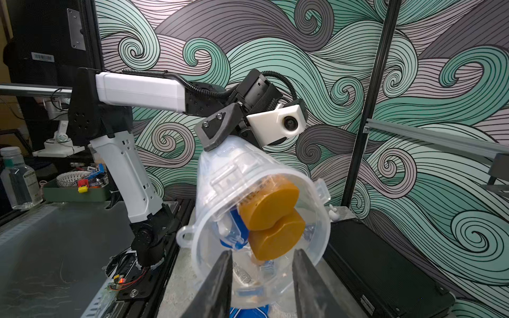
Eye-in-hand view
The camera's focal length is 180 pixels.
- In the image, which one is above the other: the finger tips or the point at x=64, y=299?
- the finger tips
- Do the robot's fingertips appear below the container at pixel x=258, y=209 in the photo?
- yes
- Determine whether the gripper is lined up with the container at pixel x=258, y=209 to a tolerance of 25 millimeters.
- yes
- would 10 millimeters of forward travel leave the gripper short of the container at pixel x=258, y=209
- yes
